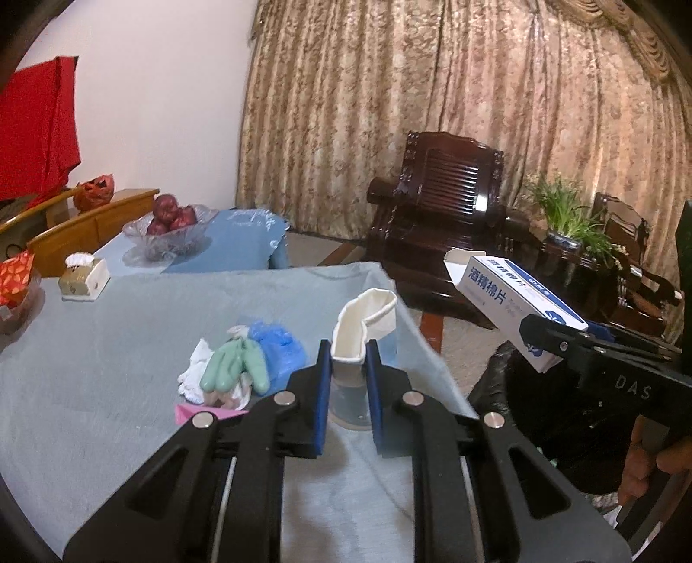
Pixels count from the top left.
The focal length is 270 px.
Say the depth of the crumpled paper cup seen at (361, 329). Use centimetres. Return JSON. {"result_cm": 13.6}
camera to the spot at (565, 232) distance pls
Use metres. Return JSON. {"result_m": 1.203}
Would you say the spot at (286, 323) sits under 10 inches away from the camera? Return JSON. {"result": false}
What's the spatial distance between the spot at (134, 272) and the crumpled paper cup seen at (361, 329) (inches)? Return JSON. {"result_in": 24.0}
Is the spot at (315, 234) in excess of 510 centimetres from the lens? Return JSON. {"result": false}
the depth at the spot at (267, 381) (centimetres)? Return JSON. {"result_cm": 22.2}
